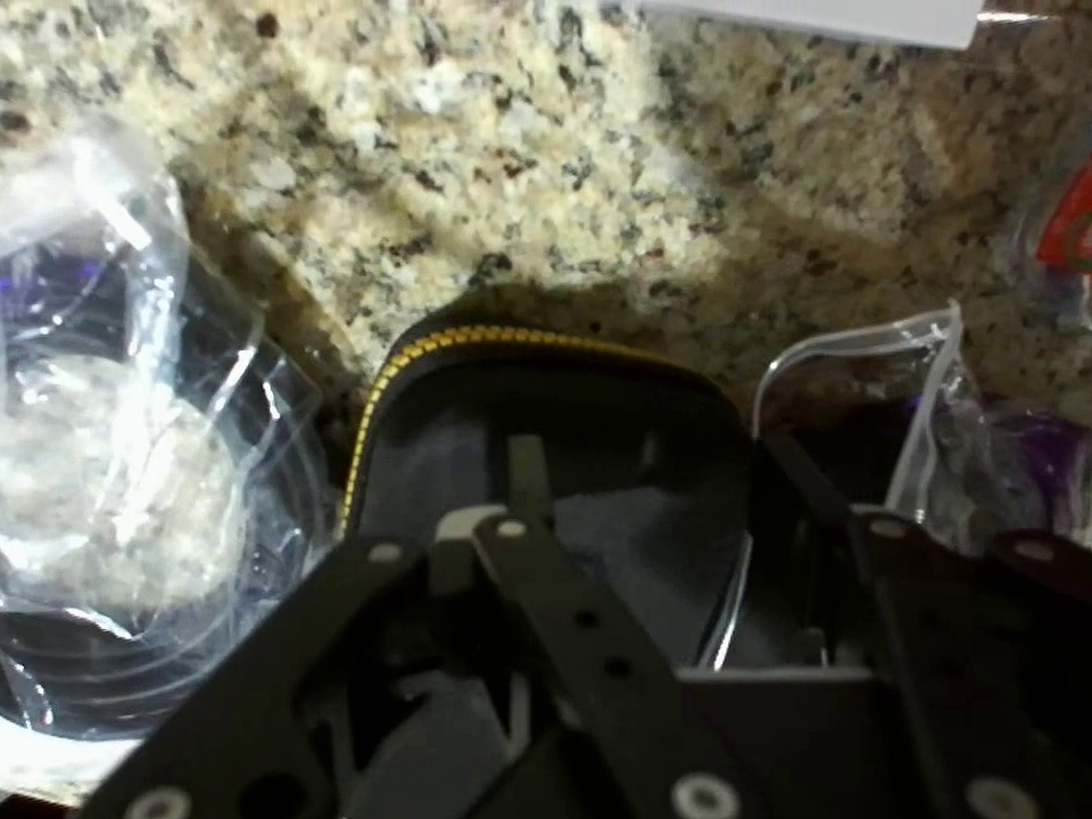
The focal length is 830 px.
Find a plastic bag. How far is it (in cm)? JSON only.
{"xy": [51, 496], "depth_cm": 21.8}
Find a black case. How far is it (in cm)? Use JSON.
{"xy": [542, 405], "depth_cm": 18.1}
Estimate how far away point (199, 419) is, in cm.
20.1
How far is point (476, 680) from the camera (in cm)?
12.1
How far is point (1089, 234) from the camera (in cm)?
22.0
